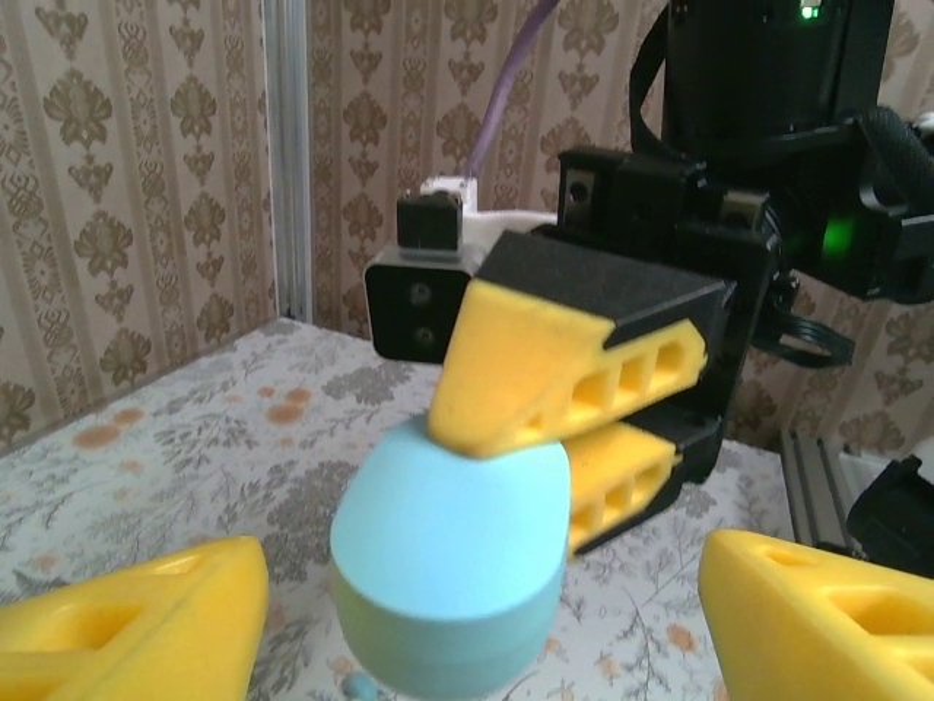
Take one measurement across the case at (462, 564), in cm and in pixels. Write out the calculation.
True span ≈ 3.7 cm
Edge pixels: (330, 537), (560, 585)
Span in the image = √((560 - 330)² + (585 - 537)²) = 235 px
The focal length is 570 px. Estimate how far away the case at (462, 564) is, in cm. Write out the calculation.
Depth = focal length · true span / span in the image = 570 · 3.7 / 235 = 9.0 cm
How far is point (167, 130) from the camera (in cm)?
64.7
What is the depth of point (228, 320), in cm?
81.5
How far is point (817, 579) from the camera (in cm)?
7.2
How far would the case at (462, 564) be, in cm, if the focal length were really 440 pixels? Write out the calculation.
Depth = focal length · true span / span in the image = 440 · 3.7 / 235 = 6.9 cm
